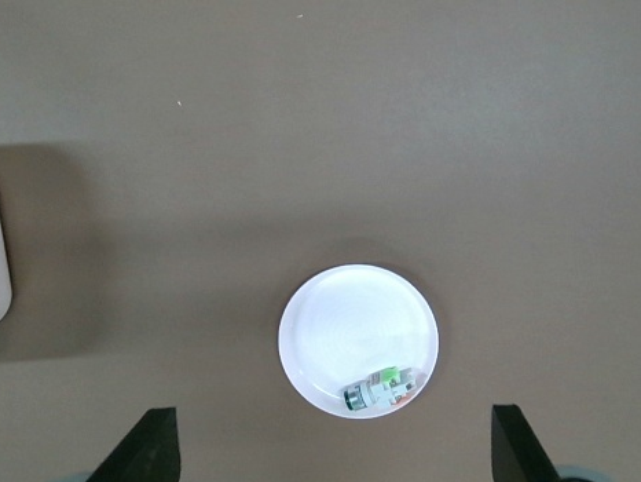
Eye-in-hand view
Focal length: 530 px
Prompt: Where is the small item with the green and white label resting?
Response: It is resting on the white plate, near its lower edge.

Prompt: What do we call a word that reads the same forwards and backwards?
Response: A word that reads the same in both directions is called a palindrome.

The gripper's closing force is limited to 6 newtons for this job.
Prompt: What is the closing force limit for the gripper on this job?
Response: 6 newtons

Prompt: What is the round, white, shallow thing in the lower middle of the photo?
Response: It is a white plate.

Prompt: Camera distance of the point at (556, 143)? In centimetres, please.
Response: 56.4 centimetres

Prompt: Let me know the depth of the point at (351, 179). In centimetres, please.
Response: 60.0 centimetres

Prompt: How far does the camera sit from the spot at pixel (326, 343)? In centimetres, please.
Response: 62.7 centimetres

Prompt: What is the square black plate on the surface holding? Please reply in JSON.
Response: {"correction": "The plate is round and white, not square and black.", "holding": "a small item with a green and white label"}

